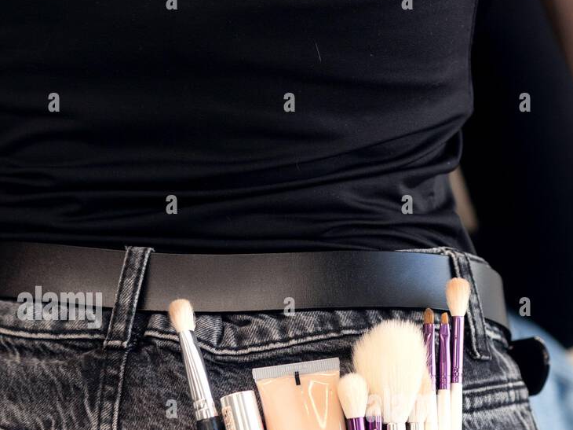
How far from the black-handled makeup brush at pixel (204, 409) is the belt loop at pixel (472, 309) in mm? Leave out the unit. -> 151
